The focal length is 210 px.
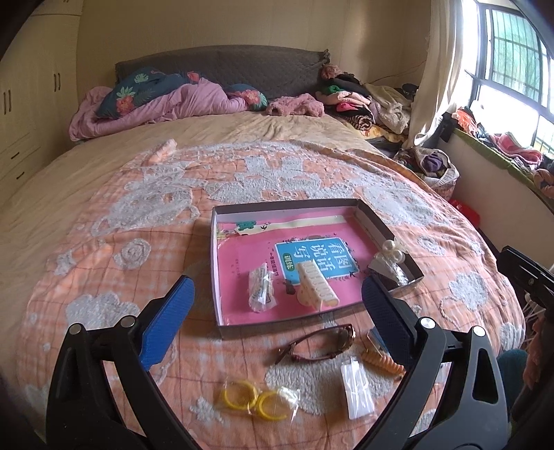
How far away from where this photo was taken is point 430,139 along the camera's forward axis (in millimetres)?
1430

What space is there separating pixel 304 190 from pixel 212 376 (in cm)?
43.4

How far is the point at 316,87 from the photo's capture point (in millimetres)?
1751

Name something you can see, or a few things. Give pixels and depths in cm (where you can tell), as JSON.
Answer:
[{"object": "shallow cardboard tray", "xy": [215, 262], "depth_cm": 28.6}, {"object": "clear bag", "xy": [356, 387]}, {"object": "orange patterned quilt", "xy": [121, 249], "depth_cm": 30.6}, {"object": "pearl clip", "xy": [393, 250], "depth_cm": 30.7}, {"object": "orange spiral hair tie", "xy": [382, 363]}, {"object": "small plastic bag", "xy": [261, 290], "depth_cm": 25.2}]

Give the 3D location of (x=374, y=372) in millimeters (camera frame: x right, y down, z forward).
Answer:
(122, 188, 195)

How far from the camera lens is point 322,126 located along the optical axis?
1.17 meters

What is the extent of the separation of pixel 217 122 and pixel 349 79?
1.38m

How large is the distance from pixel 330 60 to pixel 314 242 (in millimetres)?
2243

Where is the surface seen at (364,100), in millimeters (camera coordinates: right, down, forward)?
(708, -974, 1434)

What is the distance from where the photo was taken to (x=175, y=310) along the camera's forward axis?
84 mm

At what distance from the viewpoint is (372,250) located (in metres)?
0.36

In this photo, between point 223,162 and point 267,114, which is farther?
point 267,114

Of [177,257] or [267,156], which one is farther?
[267,156]

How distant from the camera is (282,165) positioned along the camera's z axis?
62.3cm

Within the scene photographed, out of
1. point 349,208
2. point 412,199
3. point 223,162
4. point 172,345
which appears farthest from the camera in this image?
point 223,162

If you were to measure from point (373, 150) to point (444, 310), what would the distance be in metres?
0.80

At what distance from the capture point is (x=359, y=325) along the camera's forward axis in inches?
9.78

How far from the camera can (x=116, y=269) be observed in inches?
10.82
